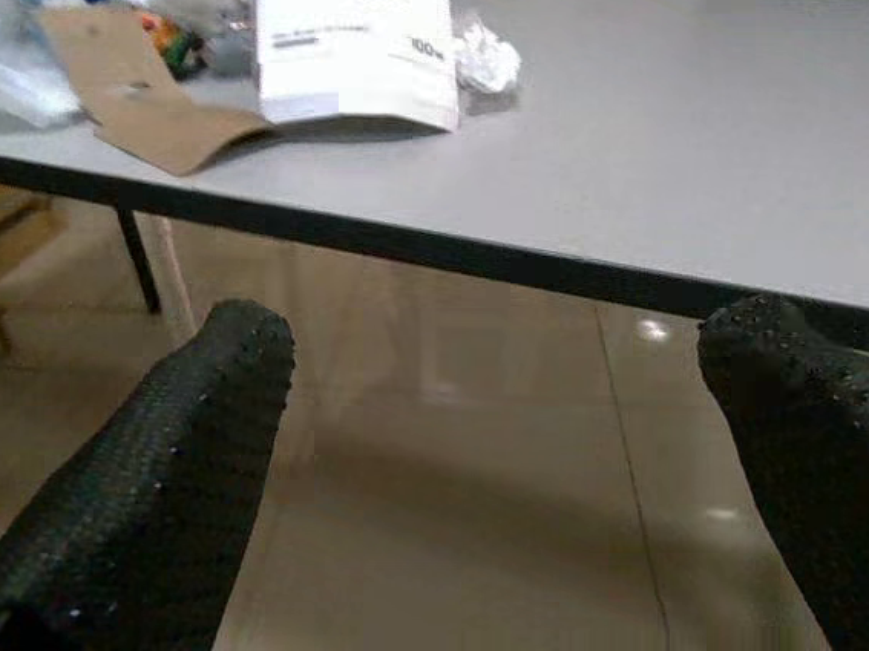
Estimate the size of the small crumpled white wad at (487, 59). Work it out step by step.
Actual size ~ 3.7 cm
Endpoints: (487, 26), (487, 95)
Size in the image = 95 - 26 = 69 px
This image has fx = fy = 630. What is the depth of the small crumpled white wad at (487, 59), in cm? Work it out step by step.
Distance from the camera = focal length * actual size / size in the image = 630 * 3.7 / 69 = 33.8 cm
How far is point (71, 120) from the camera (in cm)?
31.1
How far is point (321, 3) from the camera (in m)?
0.30
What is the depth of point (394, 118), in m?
0.32
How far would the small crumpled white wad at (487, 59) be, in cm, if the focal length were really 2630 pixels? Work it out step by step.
Distance from the camera = focal length * actual size / size in the image = 2630 * 3.7 / 69 = 141.0 cm
